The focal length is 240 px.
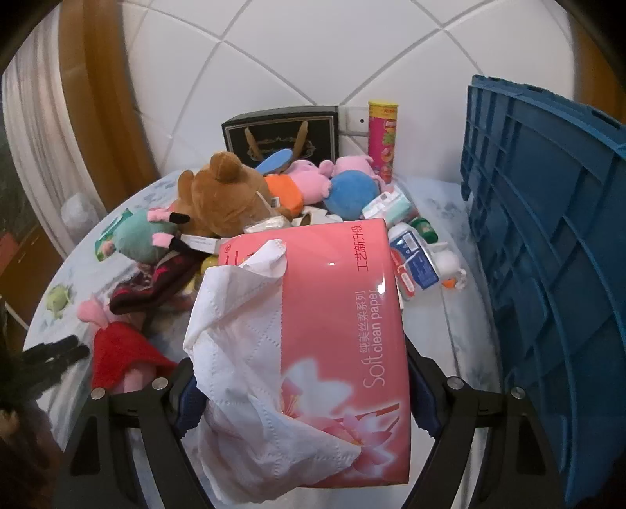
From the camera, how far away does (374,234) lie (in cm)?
10.5

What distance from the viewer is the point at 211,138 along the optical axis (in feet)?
2.316

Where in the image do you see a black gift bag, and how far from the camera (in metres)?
[282, 133], 0.498 metres

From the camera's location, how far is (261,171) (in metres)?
0.413

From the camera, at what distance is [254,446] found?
0.070 metres

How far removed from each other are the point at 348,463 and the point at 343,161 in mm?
474

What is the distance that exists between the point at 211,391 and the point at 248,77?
762mm

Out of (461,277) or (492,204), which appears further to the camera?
(461,277)

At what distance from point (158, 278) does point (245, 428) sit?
11.18 inches

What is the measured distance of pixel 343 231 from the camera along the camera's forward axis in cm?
11.2

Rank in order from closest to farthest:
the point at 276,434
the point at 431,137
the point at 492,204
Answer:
the point at 276,434 → the point at 492,204 → the point at 431,137

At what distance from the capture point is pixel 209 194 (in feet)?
0.905

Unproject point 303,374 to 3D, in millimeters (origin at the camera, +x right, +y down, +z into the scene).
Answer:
(-2, 41, 86)

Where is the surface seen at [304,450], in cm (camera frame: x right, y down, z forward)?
(-0.1, 6.3, 6.5)

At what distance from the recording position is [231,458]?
74 millimetres

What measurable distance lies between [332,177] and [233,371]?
1.266 feet

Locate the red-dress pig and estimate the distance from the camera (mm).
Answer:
(121, 352), 197 mm

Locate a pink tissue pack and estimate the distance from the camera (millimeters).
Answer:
[344, 313], 95 millimeters

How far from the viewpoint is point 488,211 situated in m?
0.249

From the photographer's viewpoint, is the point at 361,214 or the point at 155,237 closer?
the point at 155,237

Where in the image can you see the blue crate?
(548, 255)
